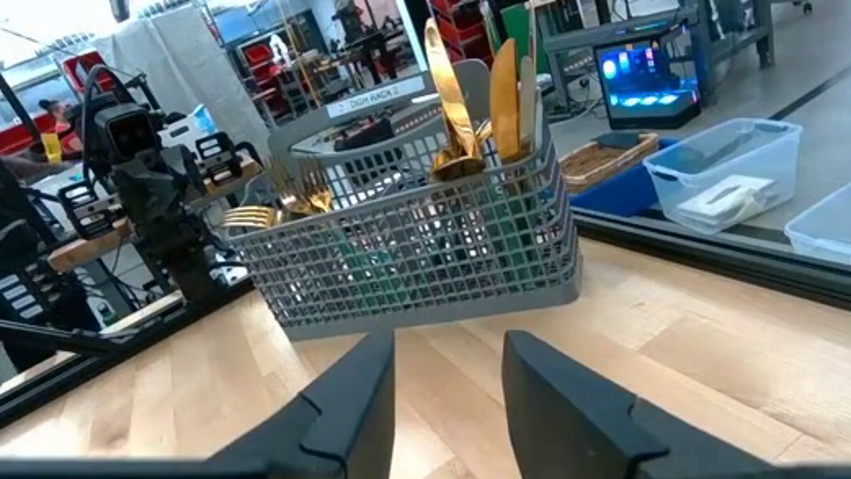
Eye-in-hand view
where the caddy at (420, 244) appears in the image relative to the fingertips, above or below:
above
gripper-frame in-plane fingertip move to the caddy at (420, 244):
0.6 centimetres to the right and 8.5 centimetres down
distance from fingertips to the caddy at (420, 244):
34.0 centimetres
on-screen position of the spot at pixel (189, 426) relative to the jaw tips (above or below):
below
